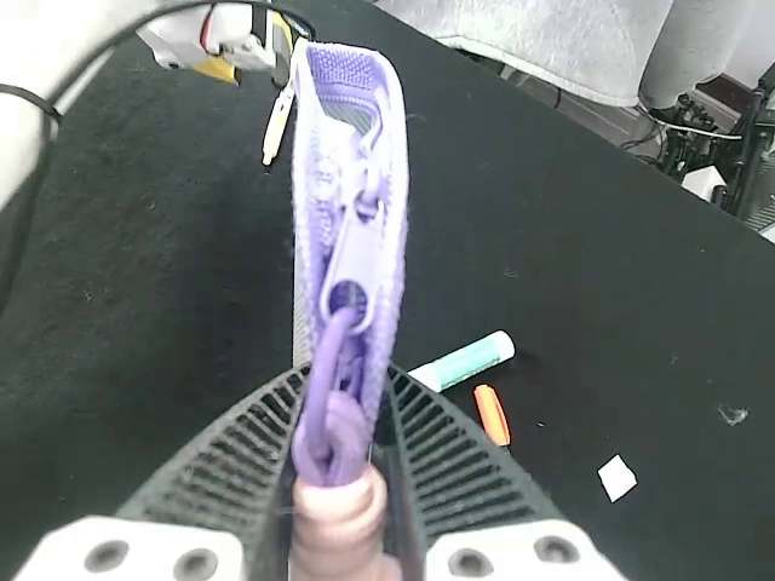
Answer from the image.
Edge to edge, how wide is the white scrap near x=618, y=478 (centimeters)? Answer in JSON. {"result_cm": 2.1}
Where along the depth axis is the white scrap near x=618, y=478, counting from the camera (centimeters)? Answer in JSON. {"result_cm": 36.2}
